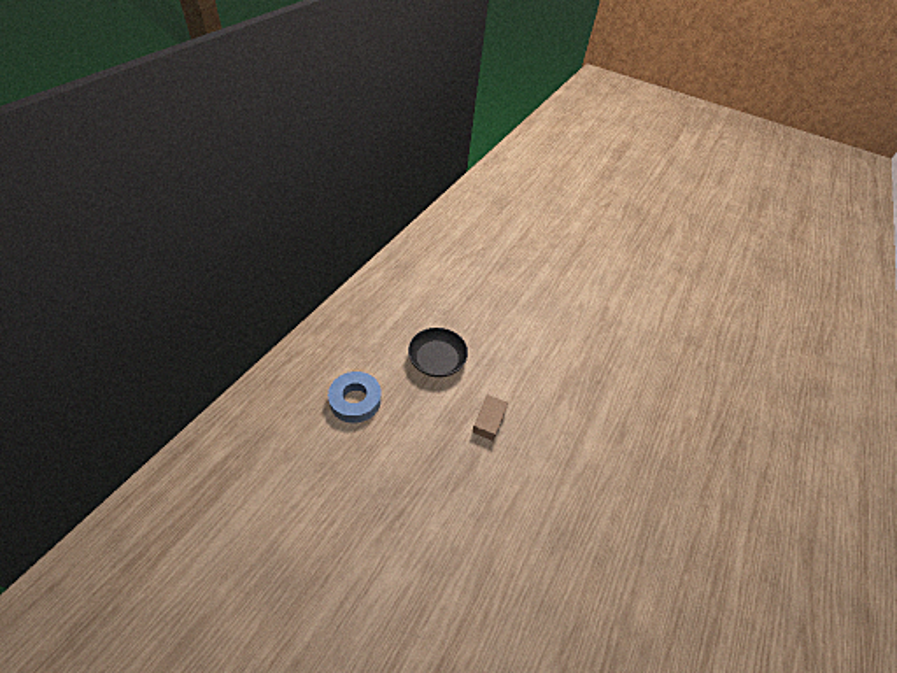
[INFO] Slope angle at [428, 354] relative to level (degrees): 1°
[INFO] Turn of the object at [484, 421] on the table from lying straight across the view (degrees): 68°
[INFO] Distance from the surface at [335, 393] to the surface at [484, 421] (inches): 7.8in
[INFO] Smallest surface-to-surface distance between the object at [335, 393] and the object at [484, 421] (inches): 5.0in
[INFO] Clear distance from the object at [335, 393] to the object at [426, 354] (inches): 2.2in
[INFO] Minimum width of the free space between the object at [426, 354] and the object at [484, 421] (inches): 2.1in
